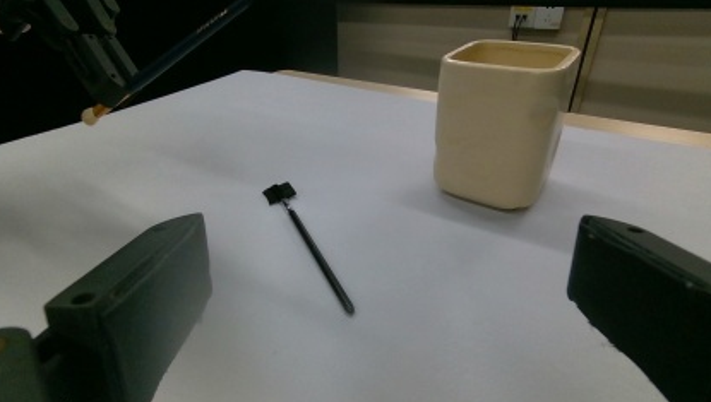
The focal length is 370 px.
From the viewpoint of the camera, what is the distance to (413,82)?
1.691 metres

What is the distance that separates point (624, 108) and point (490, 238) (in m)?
1.378

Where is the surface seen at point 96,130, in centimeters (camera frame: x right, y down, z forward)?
(-34.7, -9.4, 49.4)

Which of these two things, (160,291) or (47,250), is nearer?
(160,291)

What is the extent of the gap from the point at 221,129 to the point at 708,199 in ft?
1.610

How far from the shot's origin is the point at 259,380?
0.186 meters

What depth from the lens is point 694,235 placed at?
25.7cm

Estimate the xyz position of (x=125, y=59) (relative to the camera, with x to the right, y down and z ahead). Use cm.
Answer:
(-15.0, -9.3, 24.0)

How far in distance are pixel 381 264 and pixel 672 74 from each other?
1429mm

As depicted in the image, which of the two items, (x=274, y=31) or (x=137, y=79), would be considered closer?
(x=137, y=79)

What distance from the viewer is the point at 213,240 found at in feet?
0.931

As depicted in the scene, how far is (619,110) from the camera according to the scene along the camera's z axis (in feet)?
4.286

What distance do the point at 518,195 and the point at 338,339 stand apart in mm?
168

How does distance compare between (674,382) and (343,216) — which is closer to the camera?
(674,382)

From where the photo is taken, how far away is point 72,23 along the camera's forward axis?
0.221 metres

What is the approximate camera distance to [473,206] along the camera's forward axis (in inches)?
11.83

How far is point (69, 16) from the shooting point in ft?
0.721

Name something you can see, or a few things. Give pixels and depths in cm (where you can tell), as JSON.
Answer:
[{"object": "thin black brush", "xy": [317, 248], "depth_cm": 26.2}, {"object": "pencil", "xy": [184, 48]}, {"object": "cream square cup", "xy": [502, 125], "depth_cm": 25.1}]
